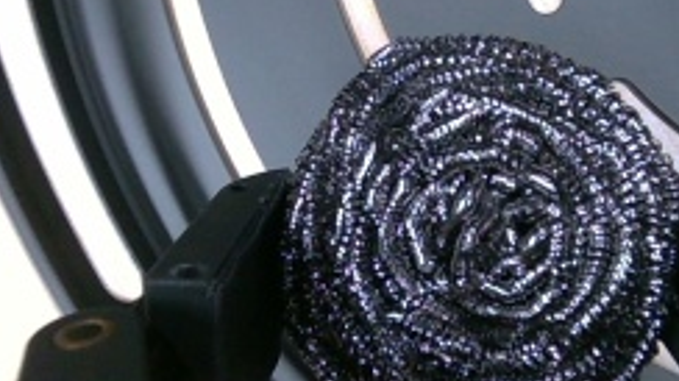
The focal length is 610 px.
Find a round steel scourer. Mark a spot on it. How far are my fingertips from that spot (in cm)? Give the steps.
Where the fingertips would meet: at (455, 201), depth ≈ 11.2 cm
Round steel scourer: at (488, 193), depth ≈ 7.9 cm
Ahead = object depth - fingertip depth = 7.9 - 11.2 = -3.3 cm
Right of the fingertips ≈ 0.2 cm
Down from the fingertips ≈ -0.3 cm
Distance = sqrt(ahead^2 + right^2 + down^2) = sqrt((-3.3)^2 + 0.2^2 + (-0.3)^2) = 3.3 cm
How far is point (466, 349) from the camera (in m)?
0.080
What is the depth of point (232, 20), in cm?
14.5
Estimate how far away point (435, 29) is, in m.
0.142
